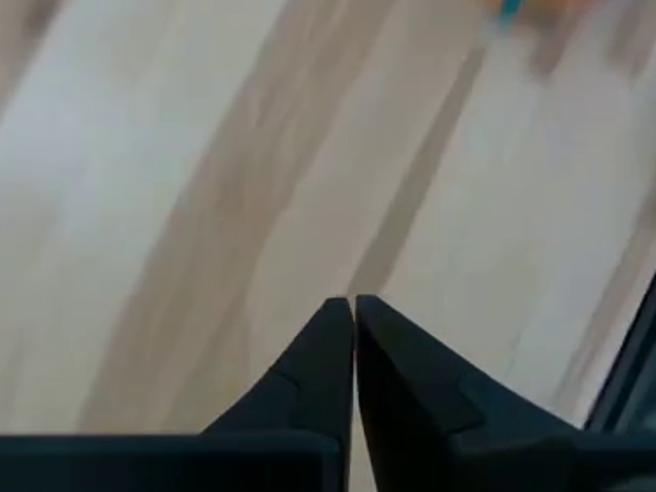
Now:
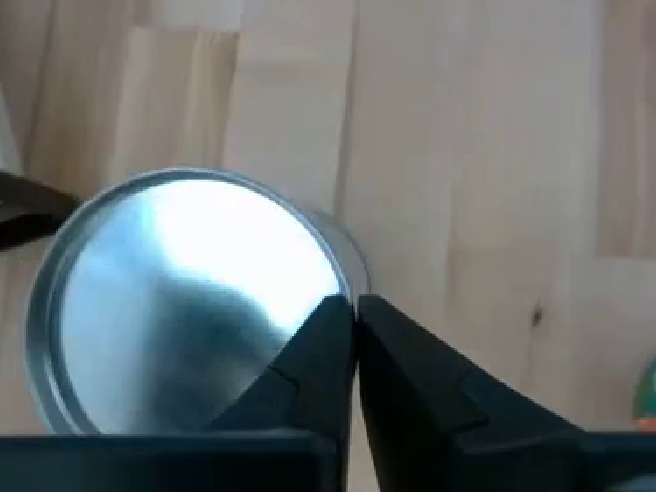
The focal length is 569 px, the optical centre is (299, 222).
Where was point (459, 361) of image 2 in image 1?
on the gripper
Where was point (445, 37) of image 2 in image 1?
out of view
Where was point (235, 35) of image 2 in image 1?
out of view
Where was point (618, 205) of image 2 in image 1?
out of view
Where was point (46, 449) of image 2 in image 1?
on the gripper
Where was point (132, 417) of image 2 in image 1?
out of view
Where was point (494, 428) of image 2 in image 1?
on the gripper
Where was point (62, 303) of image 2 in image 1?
out of view
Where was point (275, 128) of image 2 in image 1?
out of view
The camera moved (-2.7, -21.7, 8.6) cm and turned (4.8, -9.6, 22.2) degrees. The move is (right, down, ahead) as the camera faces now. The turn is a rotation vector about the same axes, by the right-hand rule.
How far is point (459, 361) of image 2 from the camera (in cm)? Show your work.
Same point in image 1: it moves with the camera, so can't triangulate
Depth by eye ~ 7.7 cm
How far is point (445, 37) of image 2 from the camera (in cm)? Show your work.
Same point in image 1: out of view, so can't triangulate
Depth by eye ~ 21.5 cm
